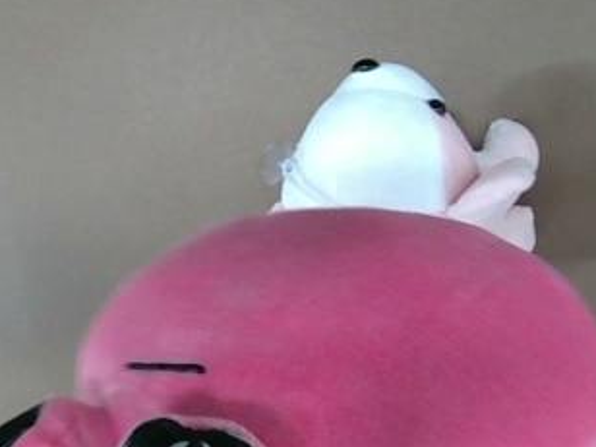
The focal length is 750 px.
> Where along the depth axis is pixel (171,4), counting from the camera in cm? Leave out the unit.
62.6
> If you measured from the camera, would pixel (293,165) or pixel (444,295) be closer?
pixel (444,295)
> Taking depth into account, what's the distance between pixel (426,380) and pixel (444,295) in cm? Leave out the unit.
2.5
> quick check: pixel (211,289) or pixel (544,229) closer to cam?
pixel (211,289)
